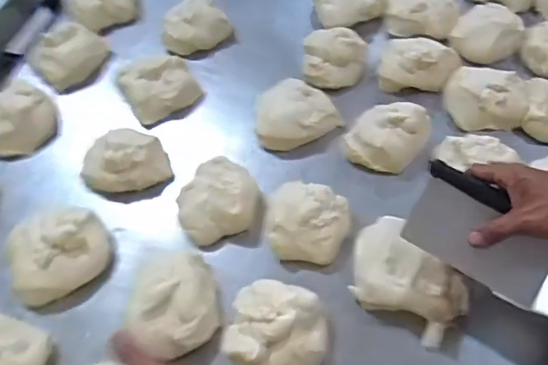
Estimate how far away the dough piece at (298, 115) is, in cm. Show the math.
Opposite edges: (257, 137), (330, 98)
Physical size ~ 11.8 cm
Size in the image = sqrt((330 - 257)**2 + (137 - 98)**2) = 83 px
Focal length ~ 510 px
Depth = focal length * physical size / size in the image = 510 * 11.8 / 83 = 72.5 cm
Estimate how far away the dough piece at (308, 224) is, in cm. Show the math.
Opposite edges: (264, 224), (351, 224)
Physical size ~ 10.8 cm
Size in the image = 351 - 264 = 87 px
Depth = focal length * physical size / size in the image = 510 * 10.8 / 87 = 63.3 cm
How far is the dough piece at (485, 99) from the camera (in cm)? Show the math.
Opposite edges: (442, 100), (528, 100)
Physical size ~ 12.3 cm
Size in the image = 528 - 442 = 86 px
Depth = focal length * physical size / size in the image = 510 * 12.3 / 86 = 72.9 cm
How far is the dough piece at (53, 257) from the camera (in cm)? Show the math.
Opposite edges: (11, 278), (108, 229)
Physical size ~ 13.1 cm
Size in the image = sqrt((108 - 11)**2 + (278 - 229)**2) = 109 px
Depth = focal length * physical size / size in the image = 510 * 13.1 / 109 = 61.3 cm
